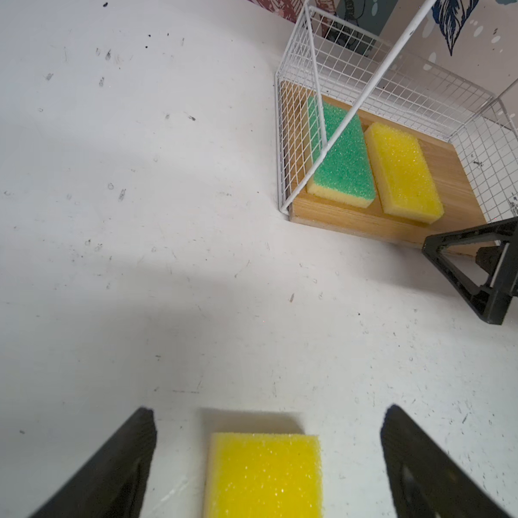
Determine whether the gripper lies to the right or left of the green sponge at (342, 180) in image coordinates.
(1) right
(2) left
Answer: 2
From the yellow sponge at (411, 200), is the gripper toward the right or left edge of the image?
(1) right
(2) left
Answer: 2
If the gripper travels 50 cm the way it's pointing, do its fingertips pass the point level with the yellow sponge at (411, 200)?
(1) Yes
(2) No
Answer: 1
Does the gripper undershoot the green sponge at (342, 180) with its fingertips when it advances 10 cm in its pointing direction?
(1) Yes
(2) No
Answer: 1
